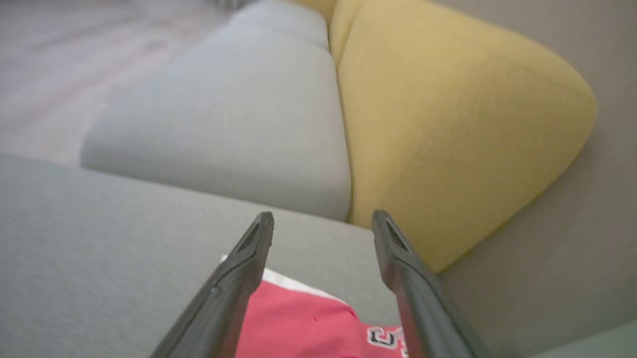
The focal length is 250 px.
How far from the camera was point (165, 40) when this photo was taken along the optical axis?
167.6 centimetres

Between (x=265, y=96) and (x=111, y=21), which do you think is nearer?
(x=265, y=96)

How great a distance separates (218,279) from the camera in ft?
0.24

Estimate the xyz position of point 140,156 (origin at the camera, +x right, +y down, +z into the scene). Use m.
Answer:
(-0.334, -0.080, 0.451)

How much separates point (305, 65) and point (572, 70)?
813 mm

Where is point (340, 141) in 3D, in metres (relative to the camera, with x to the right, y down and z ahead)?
(0.059, -0.154, 0.656)

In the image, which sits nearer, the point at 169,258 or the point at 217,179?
the point at 169,258

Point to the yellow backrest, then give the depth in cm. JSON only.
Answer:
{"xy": [448, 124], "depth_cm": 38.9}

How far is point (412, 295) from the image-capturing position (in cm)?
7.0

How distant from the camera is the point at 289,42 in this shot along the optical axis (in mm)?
1147

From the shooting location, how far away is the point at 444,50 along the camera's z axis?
1.368ft

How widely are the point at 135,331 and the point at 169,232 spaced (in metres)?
0.12

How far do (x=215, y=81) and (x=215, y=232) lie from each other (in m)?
0.49

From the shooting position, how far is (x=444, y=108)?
0.39 metres

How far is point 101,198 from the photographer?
312 mm

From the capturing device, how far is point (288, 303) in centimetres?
23.0

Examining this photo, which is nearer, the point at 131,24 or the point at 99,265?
the point at 99,265

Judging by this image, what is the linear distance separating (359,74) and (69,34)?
6.008 feet
